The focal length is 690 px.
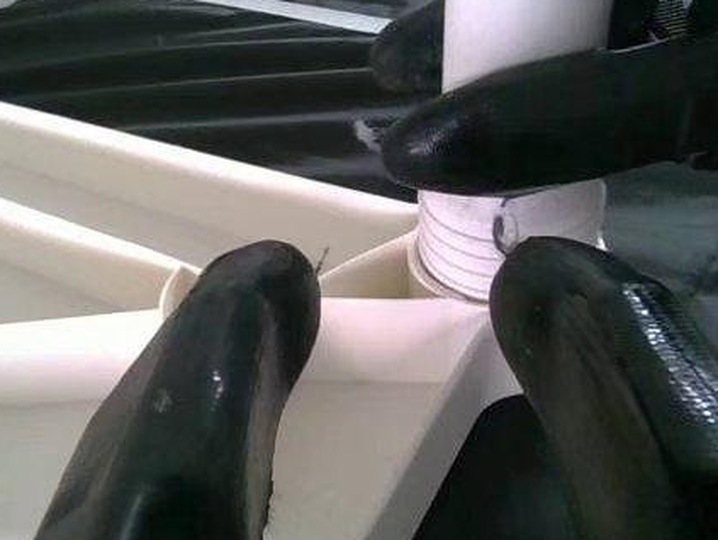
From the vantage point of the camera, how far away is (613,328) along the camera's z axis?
0.224ft

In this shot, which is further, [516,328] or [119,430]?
[516,328]

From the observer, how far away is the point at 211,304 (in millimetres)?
75

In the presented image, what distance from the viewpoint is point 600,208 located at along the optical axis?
172 mm

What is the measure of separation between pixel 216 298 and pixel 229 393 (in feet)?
0.049

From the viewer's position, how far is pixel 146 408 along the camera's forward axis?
62mm

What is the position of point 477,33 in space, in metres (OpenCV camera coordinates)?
(0.026, -0.051, 0.147)

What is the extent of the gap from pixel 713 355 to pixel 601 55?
0.289ft

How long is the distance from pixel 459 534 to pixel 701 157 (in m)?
0.105

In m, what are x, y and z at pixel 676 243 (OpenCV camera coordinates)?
(0.124, -0.010, 0.271)

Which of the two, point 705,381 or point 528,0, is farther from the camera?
point 528,0

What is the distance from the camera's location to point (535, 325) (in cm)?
8.4

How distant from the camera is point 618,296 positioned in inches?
2.76

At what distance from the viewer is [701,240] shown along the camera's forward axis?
0.271 meters

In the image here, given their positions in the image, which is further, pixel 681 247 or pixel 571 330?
pixel 681 247

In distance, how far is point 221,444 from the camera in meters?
0.061

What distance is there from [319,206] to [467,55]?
0.108 metres

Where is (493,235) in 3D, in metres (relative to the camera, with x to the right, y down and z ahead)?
(0.032, -0.008, 0.166)

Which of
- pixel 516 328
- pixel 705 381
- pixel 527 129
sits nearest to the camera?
pixel 705 381

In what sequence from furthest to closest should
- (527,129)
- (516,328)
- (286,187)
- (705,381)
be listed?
1. (286,187)
2. (527,129)
3. (516,328)
4. (705,381)

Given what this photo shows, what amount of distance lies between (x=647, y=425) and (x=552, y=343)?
0.019 meters

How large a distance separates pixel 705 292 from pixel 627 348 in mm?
207

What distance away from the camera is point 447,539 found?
0.174 metres
